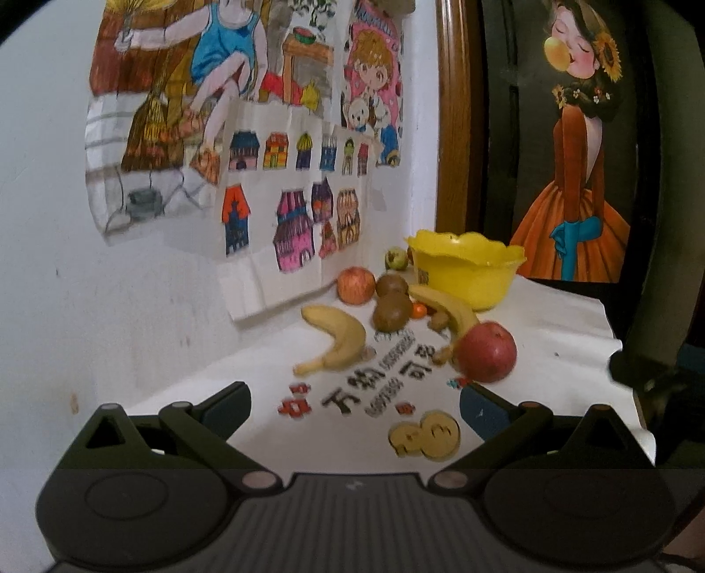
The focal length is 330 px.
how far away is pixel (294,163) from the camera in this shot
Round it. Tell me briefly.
The depth of pixel (294,163) is 41 cm.
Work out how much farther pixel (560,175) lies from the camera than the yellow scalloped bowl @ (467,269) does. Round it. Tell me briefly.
From the viewpoint, pixel (560,175) is farther than the yellow scalloped bowl @ (467,269) by approximately 42 cm.
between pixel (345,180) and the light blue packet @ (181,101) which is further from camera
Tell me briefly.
The camera can't see the light blue packet from here.
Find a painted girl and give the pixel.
(573,176)
